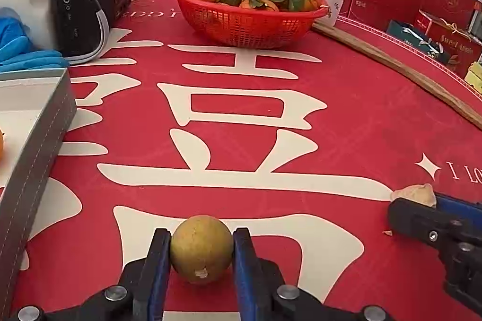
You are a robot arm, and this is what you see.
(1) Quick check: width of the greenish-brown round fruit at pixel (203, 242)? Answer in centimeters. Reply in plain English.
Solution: The greenish-brown round fruit at pixel (203, 242) is approximately 2.4 cm in width.
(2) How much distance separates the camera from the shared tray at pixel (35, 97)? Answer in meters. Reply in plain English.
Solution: The shared tray at pixel (35, 97) lies at roughly 0.188 m from the camera.
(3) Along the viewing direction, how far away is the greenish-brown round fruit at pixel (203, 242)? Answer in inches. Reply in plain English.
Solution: The depth of the greenish-brown round fruit at pixel (203, 242) is 4.1 in.
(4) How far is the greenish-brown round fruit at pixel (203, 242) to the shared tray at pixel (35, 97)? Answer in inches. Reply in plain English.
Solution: A string stretched from the greenish-brown round fruit at pixel (203, 242) to the shared tray at pixel (35, 97) would measure 6.7 in.
